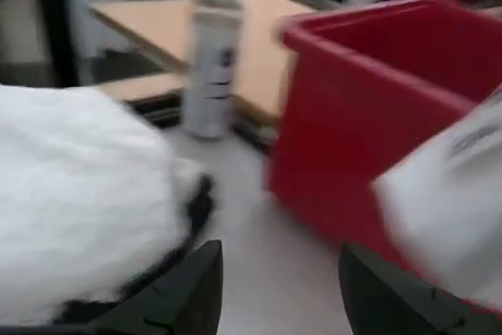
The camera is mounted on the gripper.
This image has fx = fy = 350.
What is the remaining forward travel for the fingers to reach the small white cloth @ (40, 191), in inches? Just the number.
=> 5.7
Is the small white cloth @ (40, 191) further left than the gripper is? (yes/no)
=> yes
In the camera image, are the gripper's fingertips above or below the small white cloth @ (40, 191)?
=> below
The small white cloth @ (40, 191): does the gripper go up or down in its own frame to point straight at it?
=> down
